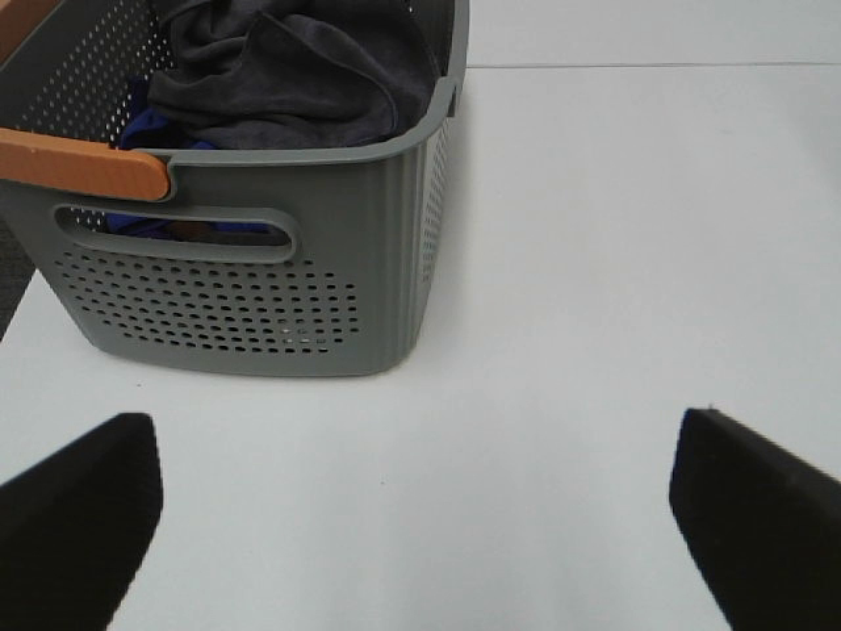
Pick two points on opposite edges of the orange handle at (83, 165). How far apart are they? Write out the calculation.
True size ≈ 2.6 cm
Edge pixels: (80, 194), (87, 140)
Size in the image = √((87 − 80)² + (194 − 140)²) = 54 px
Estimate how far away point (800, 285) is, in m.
0.494
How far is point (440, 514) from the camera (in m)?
0.371
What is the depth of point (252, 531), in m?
0.364
